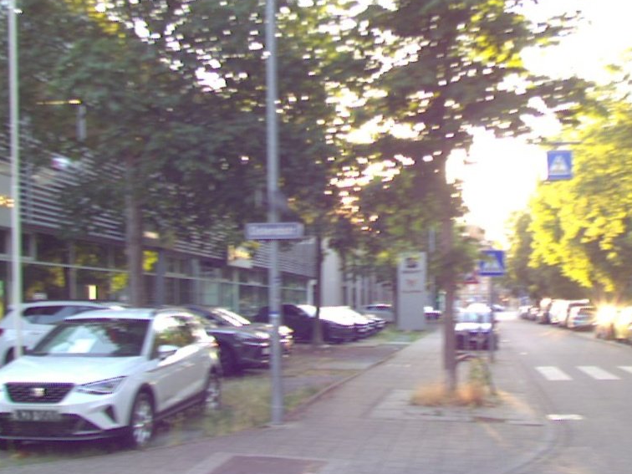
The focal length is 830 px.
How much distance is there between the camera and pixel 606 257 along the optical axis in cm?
4729

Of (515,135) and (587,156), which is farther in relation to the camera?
(587,156)

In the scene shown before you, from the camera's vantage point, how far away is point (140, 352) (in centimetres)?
954

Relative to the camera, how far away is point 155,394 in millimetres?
9426

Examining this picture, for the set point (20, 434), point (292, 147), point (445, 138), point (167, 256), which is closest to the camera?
point (20, 434)

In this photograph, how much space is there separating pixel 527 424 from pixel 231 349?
790 cm

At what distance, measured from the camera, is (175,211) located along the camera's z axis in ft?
51.5

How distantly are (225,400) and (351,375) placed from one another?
5974 mm

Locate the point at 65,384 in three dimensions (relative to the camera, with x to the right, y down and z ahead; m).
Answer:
(-2.54, 1.47, 8.54)

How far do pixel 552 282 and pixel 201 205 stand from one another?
64.8 m

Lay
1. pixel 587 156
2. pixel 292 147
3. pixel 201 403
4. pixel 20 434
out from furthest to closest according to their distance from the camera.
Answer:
pixel 587 156, pixel 292 147, pixel 201 403, pixel 20 434

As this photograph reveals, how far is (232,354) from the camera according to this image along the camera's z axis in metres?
17.8

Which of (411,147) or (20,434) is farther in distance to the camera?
(411,147)

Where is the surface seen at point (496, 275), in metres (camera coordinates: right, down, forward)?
(5.18, 1.07, 23.50)

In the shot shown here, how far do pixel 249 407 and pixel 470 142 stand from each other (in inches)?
208

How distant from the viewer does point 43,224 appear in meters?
19.5

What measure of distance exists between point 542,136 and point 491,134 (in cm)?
278

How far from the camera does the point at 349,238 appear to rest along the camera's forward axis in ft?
84.5

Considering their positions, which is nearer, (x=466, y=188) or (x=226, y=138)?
(x=226, y=138)

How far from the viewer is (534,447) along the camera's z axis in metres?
9.36

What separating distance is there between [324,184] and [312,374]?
8.21 meters

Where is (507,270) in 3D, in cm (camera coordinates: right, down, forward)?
(549, 93, 2363)

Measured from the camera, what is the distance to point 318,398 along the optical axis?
45.7ft
